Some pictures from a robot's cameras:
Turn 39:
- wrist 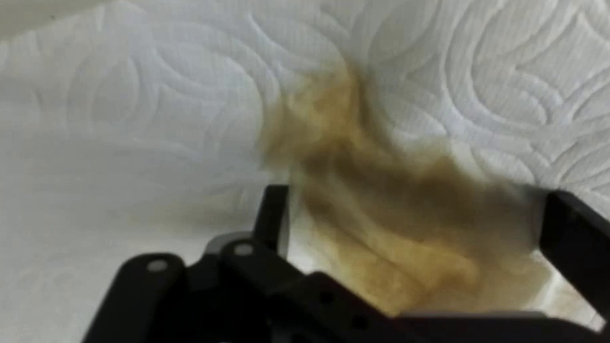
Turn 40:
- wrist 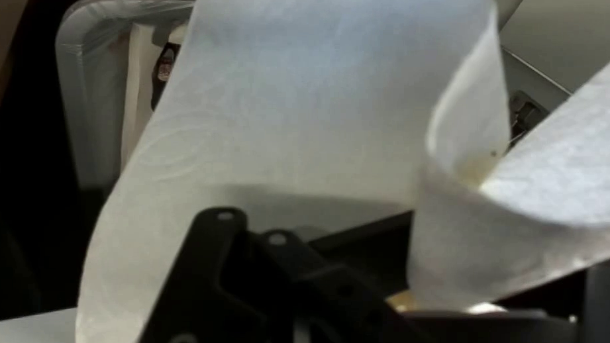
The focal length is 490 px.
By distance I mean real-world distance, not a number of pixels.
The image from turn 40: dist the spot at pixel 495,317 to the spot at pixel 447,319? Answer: 13 millimetres.
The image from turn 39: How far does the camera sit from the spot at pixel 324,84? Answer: 135 millimetres.
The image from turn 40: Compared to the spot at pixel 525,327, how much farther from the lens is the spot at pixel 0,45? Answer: 384 millimetres.
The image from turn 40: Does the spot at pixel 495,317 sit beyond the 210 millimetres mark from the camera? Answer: No.
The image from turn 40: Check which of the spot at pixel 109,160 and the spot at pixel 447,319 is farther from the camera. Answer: The spot at pixel 109,160.
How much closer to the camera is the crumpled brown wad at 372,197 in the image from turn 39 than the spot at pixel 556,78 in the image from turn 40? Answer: 261 millimetres.
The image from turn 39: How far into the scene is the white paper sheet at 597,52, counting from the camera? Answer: 119 millimetres.
